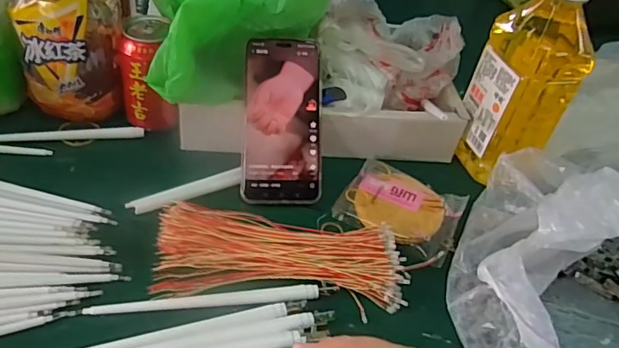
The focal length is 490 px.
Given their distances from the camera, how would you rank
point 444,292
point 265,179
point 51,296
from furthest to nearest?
point 265,179 > point 444,292 > point 51,296

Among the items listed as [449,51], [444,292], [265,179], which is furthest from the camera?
[449,51]

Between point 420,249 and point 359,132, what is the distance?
138 millimetres

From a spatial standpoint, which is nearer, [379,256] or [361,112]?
[379,256]

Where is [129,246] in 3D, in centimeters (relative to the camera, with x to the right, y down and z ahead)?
(-15.6, 6.1, 42.5)

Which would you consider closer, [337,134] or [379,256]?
[379,256]

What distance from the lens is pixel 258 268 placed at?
42.4cm

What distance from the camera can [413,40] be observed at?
639mm

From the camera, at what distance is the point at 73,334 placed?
369 mm

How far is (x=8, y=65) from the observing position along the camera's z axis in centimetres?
48.6

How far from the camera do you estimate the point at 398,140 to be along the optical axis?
1.783 ft

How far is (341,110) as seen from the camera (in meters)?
0.502

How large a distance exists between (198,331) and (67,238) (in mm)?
134

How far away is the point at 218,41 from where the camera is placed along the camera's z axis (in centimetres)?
47.3

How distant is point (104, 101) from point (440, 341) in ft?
1.310

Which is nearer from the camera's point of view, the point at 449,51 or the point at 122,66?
the point at 122,66

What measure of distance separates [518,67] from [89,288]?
1.459 feet

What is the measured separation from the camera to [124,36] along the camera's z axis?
0.475 metres

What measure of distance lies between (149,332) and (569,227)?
1.075 feet

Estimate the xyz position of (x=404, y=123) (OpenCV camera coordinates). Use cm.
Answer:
(9.9, -5.6, 52.5)

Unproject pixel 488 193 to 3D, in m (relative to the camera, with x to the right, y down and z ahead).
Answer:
(0.179, 0.018, 0.516)

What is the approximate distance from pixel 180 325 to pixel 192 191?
0.437 feet

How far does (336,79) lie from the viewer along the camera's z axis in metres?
0.509
